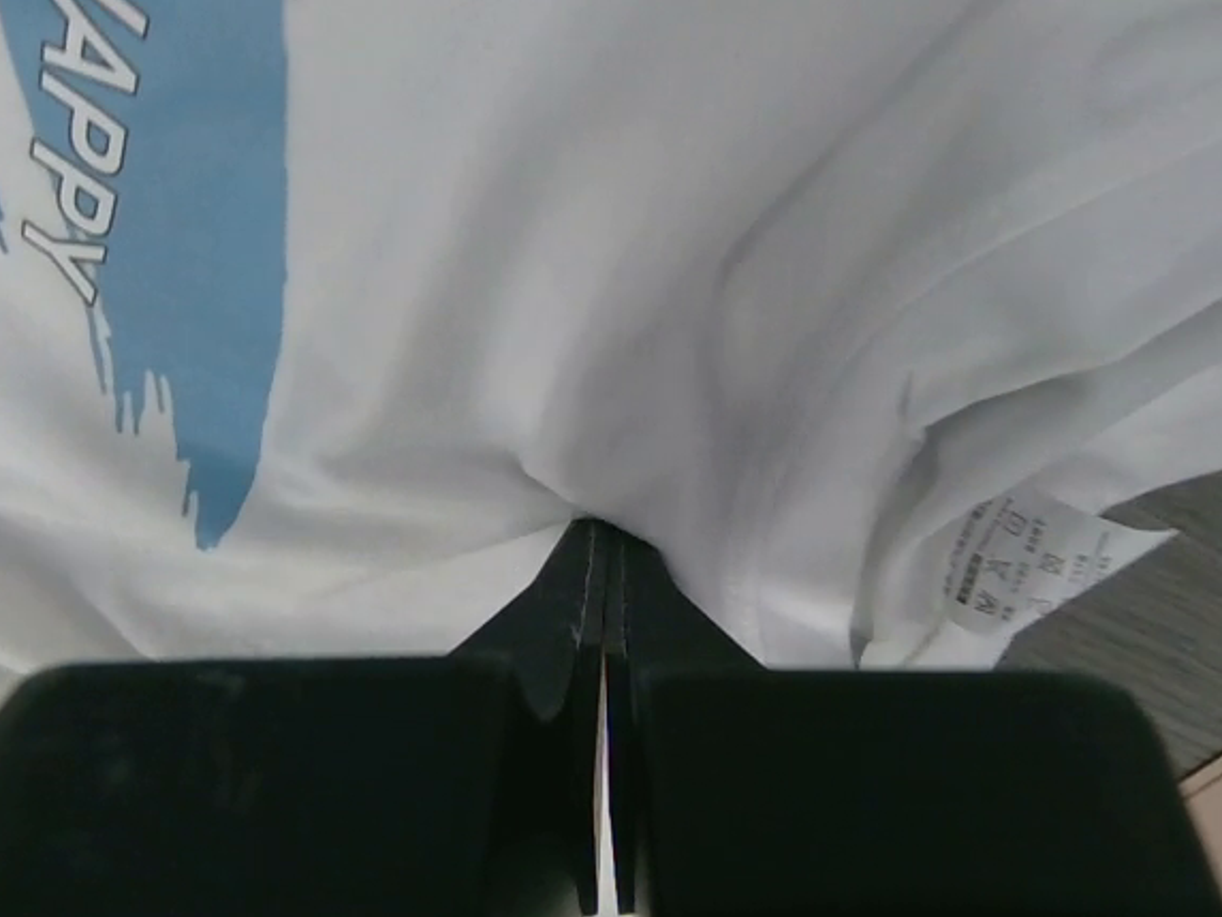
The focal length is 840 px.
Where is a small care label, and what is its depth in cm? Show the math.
Position in the image: (1028, 552)
Opposite edges: (1010, 491), (1073, 595)
Apparent span = √((1073 − 1010)² + (595 − 491)²) = 122 px
True span ≈ 1.9 cm
Distance from the camera = focal length × true span ÷ apparent span = 840 × 1.9 ÷ 122 = 13.1 cm
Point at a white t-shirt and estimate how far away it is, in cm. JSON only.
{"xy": [381, 251], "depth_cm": 12.5}
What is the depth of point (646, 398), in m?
0.135
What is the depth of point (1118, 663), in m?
0.158
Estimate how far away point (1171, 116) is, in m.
0.109
